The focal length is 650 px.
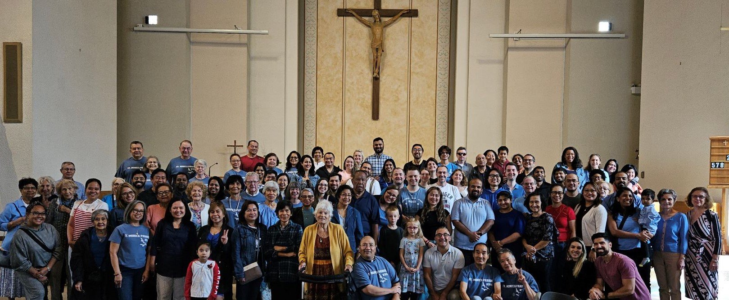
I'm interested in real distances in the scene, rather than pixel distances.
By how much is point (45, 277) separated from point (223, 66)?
5.30 meters

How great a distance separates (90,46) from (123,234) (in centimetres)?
474

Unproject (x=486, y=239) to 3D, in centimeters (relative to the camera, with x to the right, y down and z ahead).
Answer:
(112, 82, 593)

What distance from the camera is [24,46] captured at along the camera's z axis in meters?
7.63

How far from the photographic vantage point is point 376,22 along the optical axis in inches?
415

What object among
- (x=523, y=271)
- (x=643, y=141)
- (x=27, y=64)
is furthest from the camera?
(x=643, y=141)

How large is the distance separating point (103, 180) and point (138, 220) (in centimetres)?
453

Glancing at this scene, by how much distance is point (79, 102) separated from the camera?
28.9 ft

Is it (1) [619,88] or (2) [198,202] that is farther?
(1) [619,88]

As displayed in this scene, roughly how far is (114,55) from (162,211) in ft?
16.1

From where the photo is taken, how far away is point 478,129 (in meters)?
10.5

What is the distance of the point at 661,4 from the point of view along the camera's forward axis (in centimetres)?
948

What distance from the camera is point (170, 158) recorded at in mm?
10289

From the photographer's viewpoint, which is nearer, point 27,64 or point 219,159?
point 27,64

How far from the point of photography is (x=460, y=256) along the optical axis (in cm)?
553

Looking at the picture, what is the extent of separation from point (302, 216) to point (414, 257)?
1036 mm

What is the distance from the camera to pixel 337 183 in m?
6.18

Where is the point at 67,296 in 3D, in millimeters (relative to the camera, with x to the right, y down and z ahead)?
(-2802, 1384, 6137)

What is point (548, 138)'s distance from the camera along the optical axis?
1040 centimetres

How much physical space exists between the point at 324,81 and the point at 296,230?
5.60 metres

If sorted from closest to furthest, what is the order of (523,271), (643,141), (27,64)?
(523,271) → (27,64) → (643,141)

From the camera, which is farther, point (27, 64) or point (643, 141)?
point (643, 141)

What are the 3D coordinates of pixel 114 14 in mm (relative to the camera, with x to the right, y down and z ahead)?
(-3732, -2020, 9703)
